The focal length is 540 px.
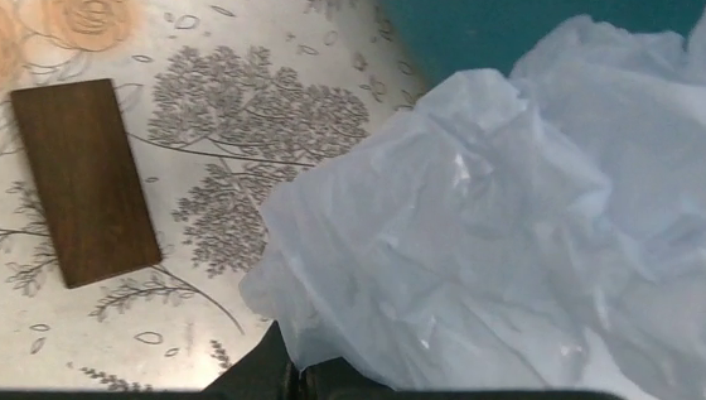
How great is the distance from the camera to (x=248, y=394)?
3.20 inches

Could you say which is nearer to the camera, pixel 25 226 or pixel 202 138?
pixel 25 226

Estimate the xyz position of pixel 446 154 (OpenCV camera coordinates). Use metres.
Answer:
(0.020, -0.010, 0.119)

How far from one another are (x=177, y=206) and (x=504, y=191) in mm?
116

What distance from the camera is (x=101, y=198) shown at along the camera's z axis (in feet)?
0.521

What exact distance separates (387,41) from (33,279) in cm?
17.0

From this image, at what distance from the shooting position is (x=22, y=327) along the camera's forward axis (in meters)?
0.155

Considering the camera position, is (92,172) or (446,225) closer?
(446,225)

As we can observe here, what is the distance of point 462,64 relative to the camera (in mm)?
206

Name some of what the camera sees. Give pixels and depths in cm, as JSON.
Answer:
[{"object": "small brown block", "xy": [83, 181], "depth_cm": 15.7}, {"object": "bag", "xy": [581, 221], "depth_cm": 11.4}]

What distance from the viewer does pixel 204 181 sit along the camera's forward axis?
0.629 ft

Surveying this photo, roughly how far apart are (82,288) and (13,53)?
0.250ft

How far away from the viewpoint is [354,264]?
0.114m

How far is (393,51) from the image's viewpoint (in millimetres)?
245

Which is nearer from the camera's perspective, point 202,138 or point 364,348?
point 364,348

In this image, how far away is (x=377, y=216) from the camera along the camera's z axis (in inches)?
4.59

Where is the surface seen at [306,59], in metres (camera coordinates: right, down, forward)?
(-0.019, -0.056, 0.220)

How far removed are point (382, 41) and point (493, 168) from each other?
14.0 centimetres
